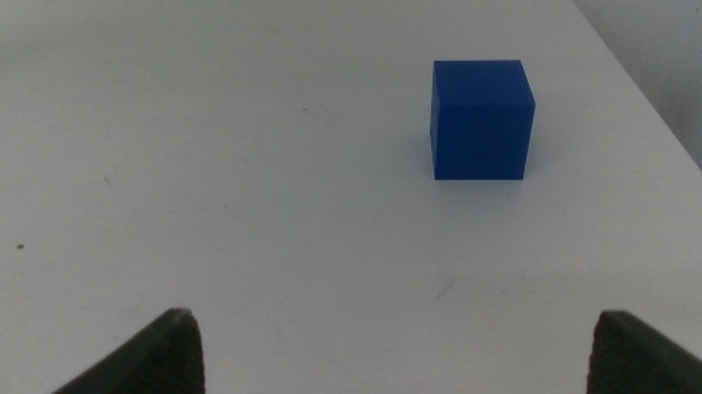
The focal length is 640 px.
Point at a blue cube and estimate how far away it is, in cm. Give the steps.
Position in the image: (482, 104)
Opposite edges: (482, 61), (482, 179)
Apparent size = 179 − 61 = 118 px
Physical size ≈ 6.9 cm
Distance from the camera = focal length × physical size / apparent size = 640 × 6.9 / 118 = 37.4 cm
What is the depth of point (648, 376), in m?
0.10
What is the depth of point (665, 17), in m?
0.64
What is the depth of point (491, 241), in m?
0.33
